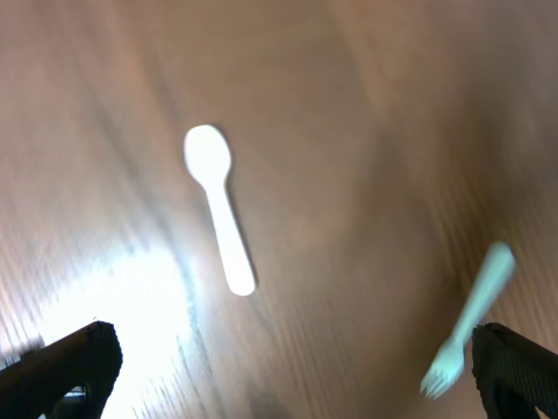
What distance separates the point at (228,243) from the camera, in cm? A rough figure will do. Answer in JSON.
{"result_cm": 36}
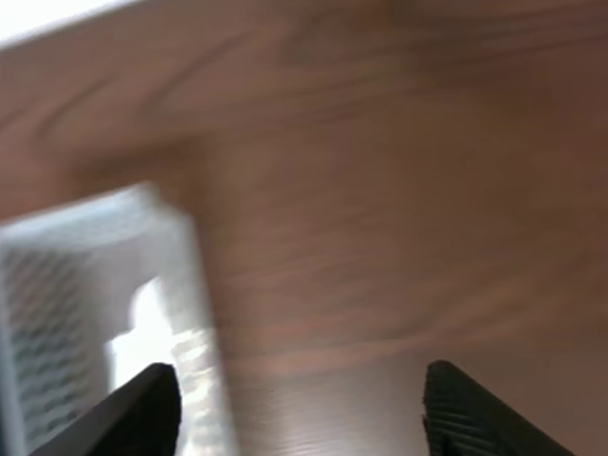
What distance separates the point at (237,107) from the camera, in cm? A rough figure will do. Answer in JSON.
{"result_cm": 40}
